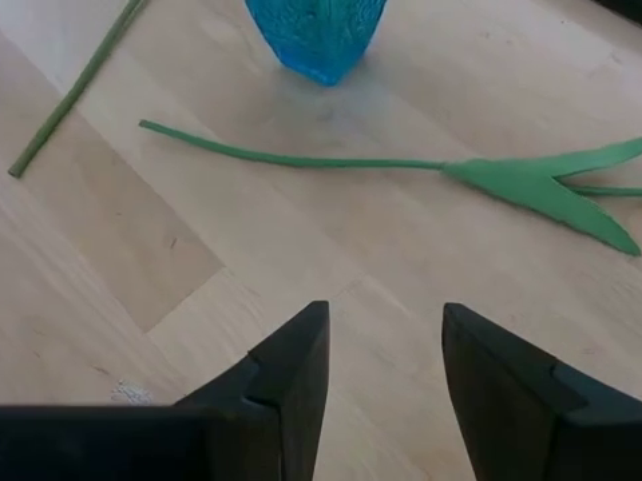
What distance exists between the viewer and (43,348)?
0.205 m

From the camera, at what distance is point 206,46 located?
284mm

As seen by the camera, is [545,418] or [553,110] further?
[553,110]

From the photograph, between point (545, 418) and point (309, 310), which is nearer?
point (545, 418)

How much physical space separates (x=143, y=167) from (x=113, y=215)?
0.105 ft

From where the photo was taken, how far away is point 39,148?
0.834 feet

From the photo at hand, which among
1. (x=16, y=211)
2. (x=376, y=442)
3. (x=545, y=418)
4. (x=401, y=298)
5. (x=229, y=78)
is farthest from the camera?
(x=229, y=78)

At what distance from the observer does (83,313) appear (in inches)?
8.30

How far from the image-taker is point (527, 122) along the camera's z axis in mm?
242

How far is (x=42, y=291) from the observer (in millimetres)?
217

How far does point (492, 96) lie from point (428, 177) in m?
0.072

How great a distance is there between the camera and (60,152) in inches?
9.94

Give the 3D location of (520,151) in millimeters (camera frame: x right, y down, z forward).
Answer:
(113, -50, 234)

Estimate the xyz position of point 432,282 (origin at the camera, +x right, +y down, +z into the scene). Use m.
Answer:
(0.054, 0.020, 0.206)

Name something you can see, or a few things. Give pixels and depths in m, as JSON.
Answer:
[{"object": "forked leaf", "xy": [561, 174], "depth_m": 0.212}]

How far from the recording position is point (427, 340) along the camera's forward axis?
0.194 m

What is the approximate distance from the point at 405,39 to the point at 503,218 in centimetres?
13.9

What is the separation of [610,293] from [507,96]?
12.7cm
